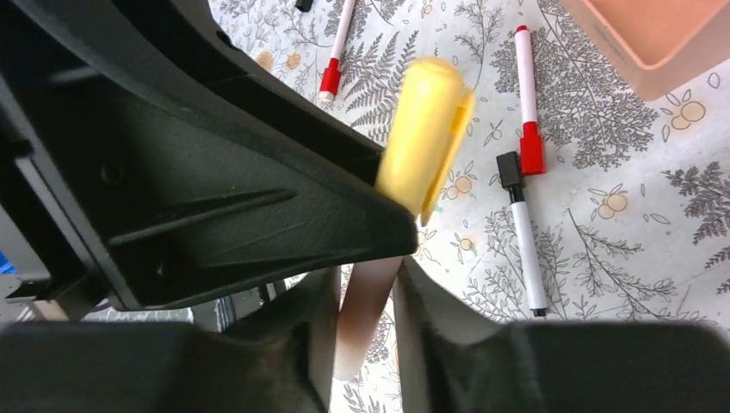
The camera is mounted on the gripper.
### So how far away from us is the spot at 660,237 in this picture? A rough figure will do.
20 cm

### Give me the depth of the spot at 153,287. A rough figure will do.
10 cm

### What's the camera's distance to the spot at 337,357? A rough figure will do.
13 cm

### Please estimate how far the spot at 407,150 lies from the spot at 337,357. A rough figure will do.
8 cm

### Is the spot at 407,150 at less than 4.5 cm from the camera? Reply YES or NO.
NO

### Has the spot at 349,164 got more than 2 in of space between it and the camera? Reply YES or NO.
YES

